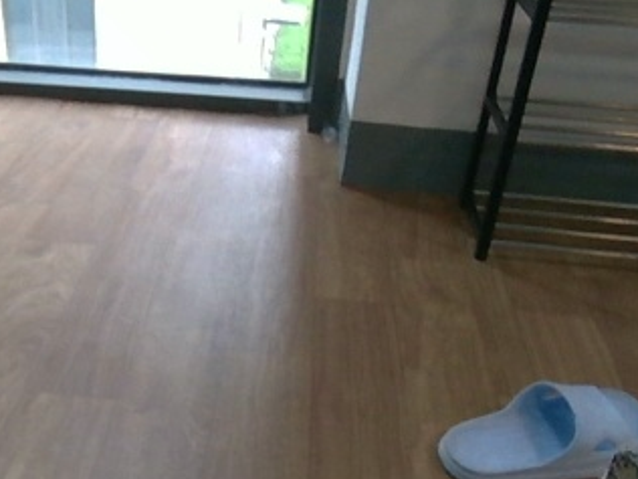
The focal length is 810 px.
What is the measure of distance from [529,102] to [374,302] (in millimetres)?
457

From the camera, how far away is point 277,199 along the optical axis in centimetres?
131.0

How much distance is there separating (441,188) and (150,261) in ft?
1.730

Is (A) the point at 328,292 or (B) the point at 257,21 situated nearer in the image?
(A) the point at 328,292

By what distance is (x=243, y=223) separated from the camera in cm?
123.0

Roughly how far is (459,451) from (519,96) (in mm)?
538

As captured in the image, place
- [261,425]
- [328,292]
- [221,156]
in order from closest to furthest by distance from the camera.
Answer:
[261,425] → [328,292] → [221,156]

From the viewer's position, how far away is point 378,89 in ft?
4.283

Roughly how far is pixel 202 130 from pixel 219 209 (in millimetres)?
342

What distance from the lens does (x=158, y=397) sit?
0.854m

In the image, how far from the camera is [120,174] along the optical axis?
1352mm

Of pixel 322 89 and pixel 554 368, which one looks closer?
pixel 554 368

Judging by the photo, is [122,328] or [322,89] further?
[322,89]

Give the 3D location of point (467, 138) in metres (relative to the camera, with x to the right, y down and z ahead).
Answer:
(0.231, -0.158, 1.347)

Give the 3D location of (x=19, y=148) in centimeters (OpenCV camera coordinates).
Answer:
(-54.3, -16.6, 141.5)

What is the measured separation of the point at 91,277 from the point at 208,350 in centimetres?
22.8

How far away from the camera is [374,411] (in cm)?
86.9

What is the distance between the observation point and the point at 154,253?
3.693 ft

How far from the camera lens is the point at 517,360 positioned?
982 millimetres

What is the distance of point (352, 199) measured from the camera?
1.331m

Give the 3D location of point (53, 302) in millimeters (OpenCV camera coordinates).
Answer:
(-338, 79, 991)

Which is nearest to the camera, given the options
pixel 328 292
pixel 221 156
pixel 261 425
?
pixel 261 425

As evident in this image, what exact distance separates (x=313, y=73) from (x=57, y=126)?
0.502 m
